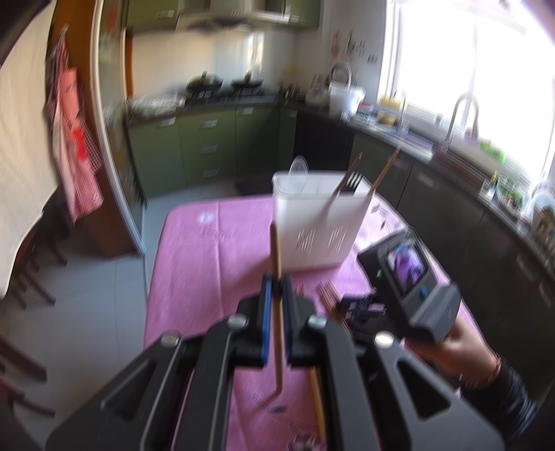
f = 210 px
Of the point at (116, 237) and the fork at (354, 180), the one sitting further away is the point at (116, 237).
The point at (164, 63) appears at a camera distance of 1332 millimetres.
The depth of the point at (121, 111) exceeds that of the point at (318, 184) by 772 millimetres.
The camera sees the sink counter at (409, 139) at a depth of 1104 millimetres.
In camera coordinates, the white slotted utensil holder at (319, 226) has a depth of 306 millimetres.
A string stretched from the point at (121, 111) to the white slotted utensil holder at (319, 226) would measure 1673 millimetres.
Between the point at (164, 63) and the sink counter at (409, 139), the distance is 2146 millimetres.
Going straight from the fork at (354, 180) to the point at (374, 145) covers 836 millimetres.
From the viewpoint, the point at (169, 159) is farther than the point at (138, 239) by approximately 337 millimetres.
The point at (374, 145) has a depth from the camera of 966 millimetres.
